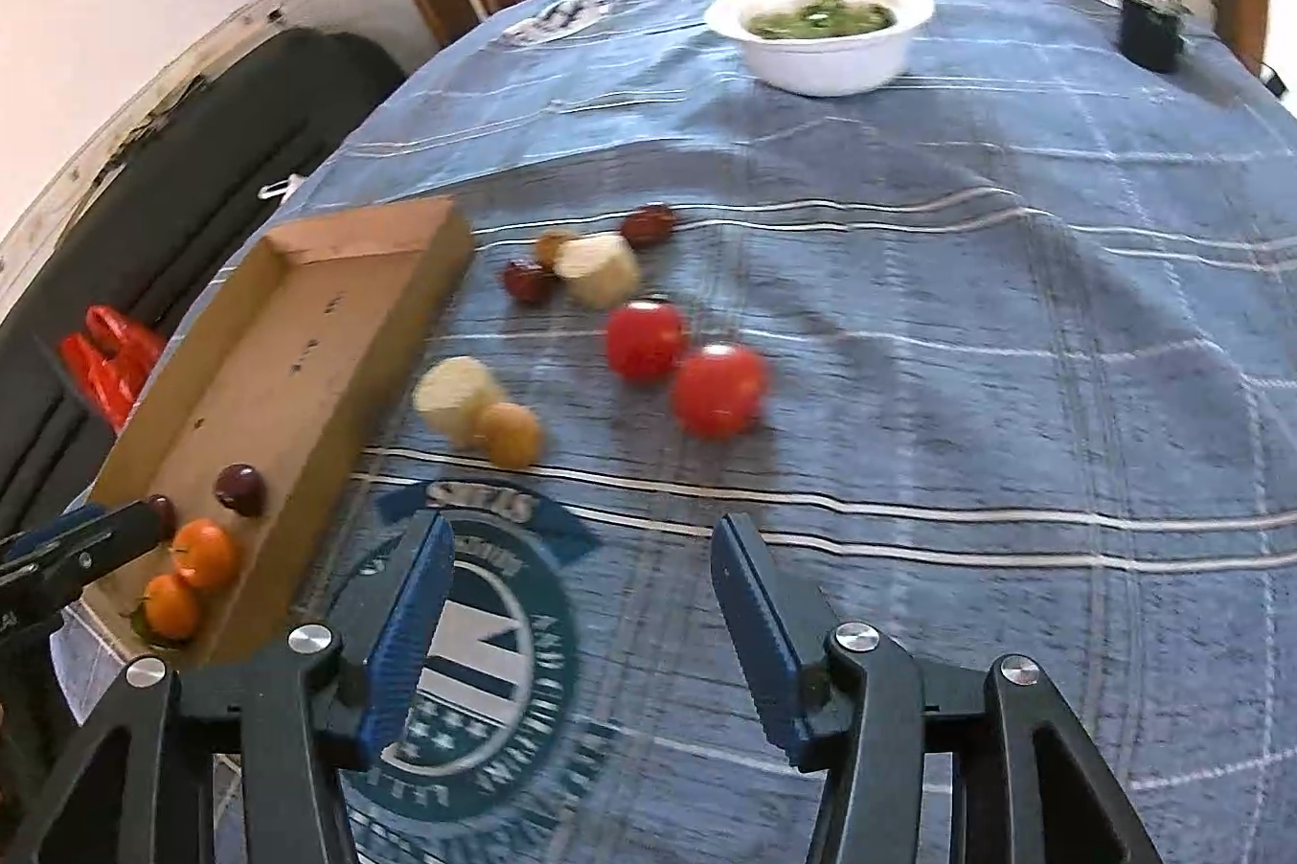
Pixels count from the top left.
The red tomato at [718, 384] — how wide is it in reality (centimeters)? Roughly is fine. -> ~3 centimeters
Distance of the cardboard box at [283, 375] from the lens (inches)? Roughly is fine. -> ~13 inches
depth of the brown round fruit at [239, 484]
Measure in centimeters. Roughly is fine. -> ~26 centimeters
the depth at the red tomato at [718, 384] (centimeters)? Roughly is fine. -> ~20 centimeters
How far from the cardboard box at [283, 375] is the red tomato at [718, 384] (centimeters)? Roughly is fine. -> ~27 centimeters
